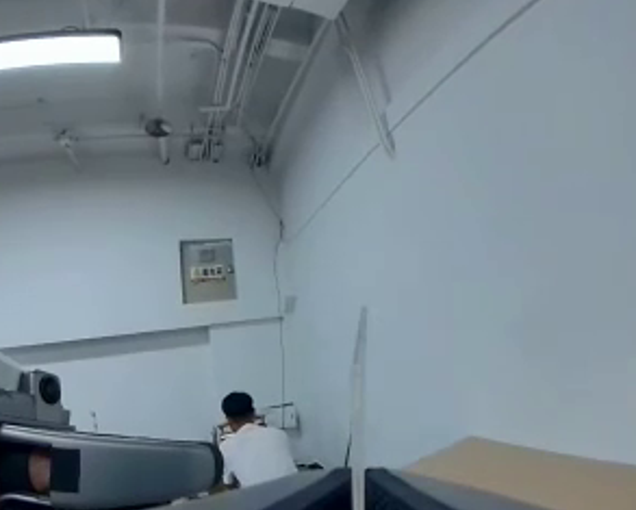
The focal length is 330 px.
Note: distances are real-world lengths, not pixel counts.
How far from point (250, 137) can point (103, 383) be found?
94.60 inches

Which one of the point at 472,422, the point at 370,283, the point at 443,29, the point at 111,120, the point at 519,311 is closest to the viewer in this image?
the point at 519,311

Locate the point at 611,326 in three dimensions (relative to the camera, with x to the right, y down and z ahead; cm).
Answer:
(70.2, 14.6, 59.5)

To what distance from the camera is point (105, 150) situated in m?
2.722

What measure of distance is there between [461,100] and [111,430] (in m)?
3.132

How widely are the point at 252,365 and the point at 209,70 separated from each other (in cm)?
238.2

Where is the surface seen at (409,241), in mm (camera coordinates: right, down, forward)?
(384, -62, 1362)

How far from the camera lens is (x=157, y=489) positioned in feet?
0.364

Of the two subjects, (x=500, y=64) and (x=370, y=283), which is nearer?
(x=500, y=64)

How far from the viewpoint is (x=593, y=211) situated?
0.656 m

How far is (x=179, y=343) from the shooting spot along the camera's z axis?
8.513 feet

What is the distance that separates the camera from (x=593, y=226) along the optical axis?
65.4 cm

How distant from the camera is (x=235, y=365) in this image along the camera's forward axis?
104.59 inches

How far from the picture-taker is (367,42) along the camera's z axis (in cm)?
168.2

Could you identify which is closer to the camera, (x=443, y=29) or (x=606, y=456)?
(x=606, y=456)

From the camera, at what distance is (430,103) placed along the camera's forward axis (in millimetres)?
1222

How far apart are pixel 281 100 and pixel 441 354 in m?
2.430
